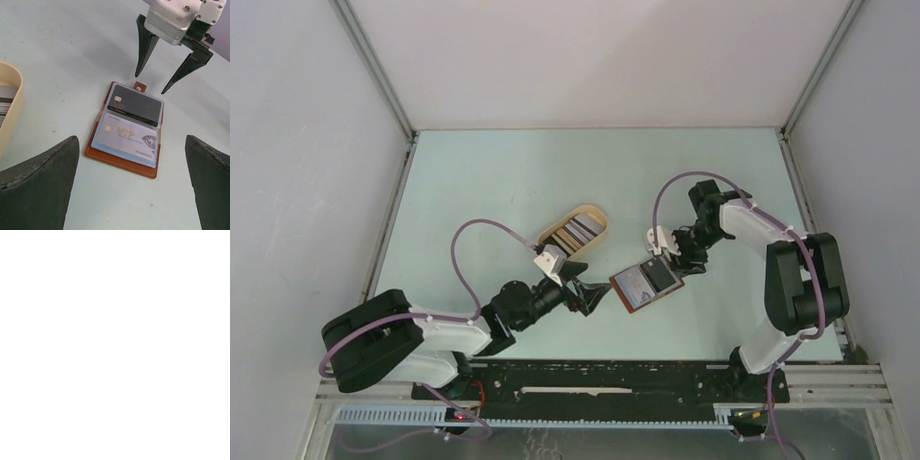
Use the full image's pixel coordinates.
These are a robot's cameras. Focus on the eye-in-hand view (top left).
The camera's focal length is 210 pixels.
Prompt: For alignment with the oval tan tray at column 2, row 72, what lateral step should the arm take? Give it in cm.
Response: The left-right offset of the oval tan tray at column 2, row 72 with respect to the end effector is 17.5 cm left.

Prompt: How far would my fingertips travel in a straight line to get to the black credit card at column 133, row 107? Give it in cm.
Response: From the end effector fingertips to the black credit card at column 133, row 107 it is 19.0 cm.

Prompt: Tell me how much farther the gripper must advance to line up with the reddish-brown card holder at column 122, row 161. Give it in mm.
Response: The forward offset of the reddish-brown card holder at column 122, row 161 from the gripper's fingertips along the tool axis is 49 mm.

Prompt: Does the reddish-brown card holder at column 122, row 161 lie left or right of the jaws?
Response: To bring the tool in line with the reddish-brown card holder at column 122, row 161, nudge it left.

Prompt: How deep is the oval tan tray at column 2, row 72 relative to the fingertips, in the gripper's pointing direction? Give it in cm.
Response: To be level with the oval tan tray at column 2, row 72, the gripper must still advance 13.9 cm.

